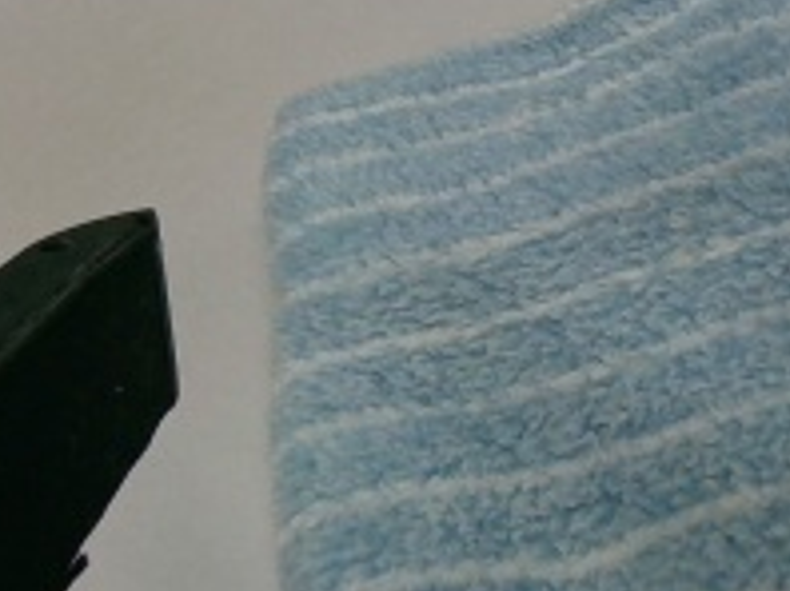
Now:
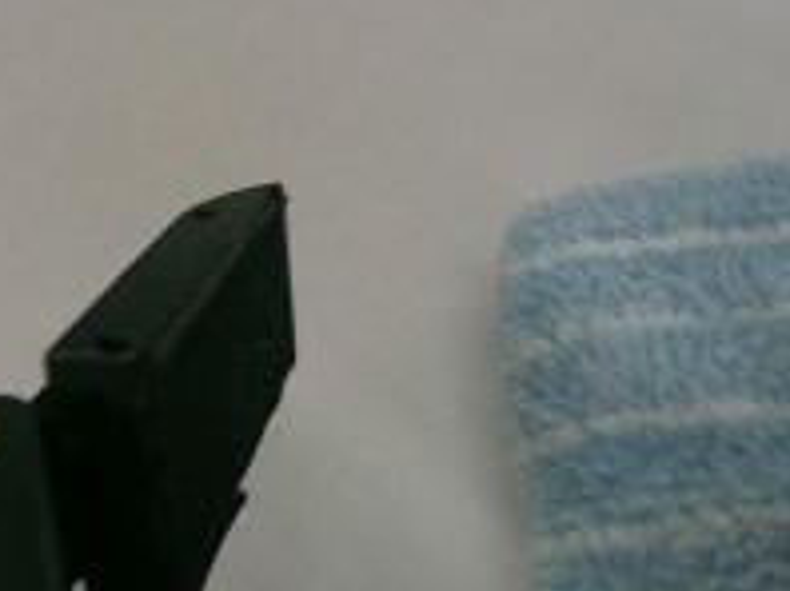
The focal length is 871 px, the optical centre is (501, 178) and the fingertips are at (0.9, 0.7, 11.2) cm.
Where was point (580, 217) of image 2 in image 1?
[318, 99]
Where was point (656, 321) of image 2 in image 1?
[362, 157]
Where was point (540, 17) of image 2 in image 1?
[347, 1]
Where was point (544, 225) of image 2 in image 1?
[292, 108]
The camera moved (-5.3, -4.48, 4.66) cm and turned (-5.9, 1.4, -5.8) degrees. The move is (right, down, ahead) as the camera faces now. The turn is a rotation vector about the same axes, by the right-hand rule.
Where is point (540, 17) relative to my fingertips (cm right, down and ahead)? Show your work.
Same point in image 1: (347, 1)
Lens distortion: small
Without the rotation = (347, 1) rotated by (5.9, -1.4, 5.8) degrees = (344, -112)
Parallax in x = 344 - 540 = -196 px
Pixels from centre = 344 - 501 = -157 px
Depth = (focal length * move right - pixels from centre * move ahead) / parallax = (871 * (-5.3) - (-157) * 4.66) / (-196) = (-4616.3 - (-731.62)) / (-196) = -3884.68 / (-196) = 19.8 cm
Right of the camera = (x - centre x) * depth / focal length = (540 - 501) * 19.8 / 871 = 0.9 cm
Down from the camera = (y - centre y) * depth / focal length = (17 - 178) * 19.8 / 871 = -3.7 cm
Offset = (right, down, depth) - fingertips = (0.9, -3.7, 19.8) - (0.9, 0.7, 11.2) = (0.0, -4.4, 8.6) cm
Between the fingers? no
